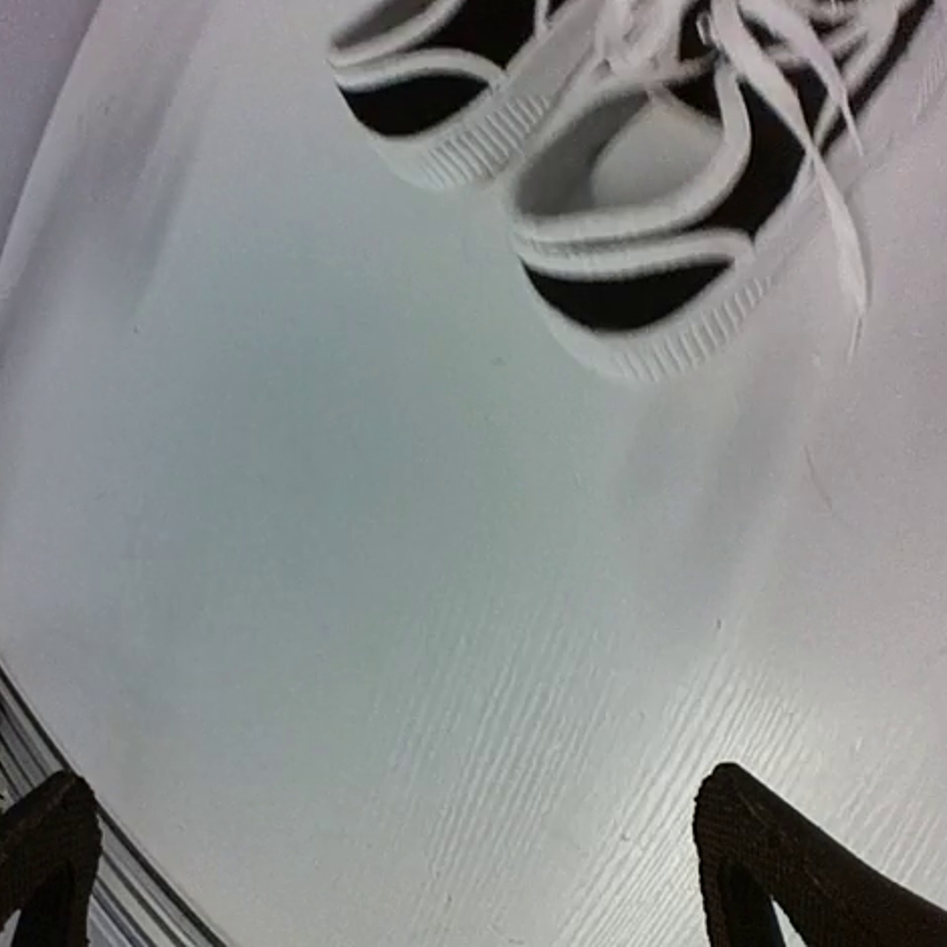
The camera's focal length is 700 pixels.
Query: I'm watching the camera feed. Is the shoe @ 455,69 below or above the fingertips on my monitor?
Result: above
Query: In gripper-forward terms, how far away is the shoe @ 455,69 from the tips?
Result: around 21.9 centimetres
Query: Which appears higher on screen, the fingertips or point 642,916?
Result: the fingertips
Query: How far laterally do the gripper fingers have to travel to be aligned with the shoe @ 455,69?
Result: right by 2.0 centimetres
